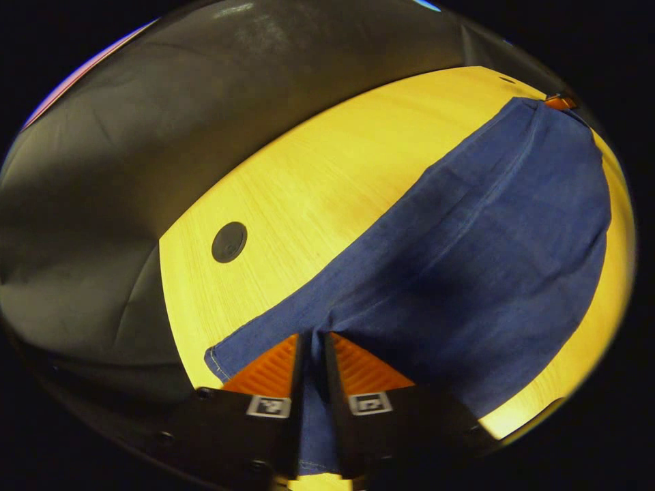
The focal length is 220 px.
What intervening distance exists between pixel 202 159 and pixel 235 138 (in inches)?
2.04

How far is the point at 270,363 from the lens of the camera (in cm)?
9.8

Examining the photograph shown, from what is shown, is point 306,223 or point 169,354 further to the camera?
point 169,354

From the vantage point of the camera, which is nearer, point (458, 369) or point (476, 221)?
point (458, 369)

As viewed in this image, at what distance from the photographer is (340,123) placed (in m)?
0.244

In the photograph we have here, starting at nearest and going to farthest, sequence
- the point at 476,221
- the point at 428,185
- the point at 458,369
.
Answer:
the point at 458,369, the point at 476,221, the point at 428,185

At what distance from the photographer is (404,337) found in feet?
0.398

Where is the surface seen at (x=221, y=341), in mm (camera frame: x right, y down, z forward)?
(-95, 100, 164)

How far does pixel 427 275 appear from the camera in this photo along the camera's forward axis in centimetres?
13.3

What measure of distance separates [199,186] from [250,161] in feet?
0.265

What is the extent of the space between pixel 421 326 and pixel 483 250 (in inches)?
2.90

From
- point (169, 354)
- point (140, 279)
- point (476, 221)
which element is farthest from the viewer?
point (169, 354)

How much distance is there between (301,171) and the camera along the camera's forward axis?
0.736 feet

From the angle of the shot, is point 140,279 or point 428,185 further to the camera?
point 140,279

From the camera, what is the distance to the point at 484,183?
0.139 metres

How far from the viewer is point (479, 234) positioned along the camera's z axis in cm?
13.0

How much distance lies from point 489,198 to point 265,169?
9.45 inches

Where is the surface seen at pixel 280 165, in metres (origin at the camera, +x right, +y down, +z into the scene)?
(-0.055, -0.109, 0.240)

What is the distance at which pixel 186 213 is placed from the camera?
0.859ft

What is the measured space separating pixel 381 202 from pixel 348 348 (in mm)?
132

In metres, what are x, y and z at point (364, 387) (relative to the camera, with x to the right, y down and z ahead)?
(0.018, 0.071, 0.077)

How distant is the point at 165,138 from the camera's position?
0.164 metres

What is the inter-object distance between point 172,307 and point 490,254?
322 mm
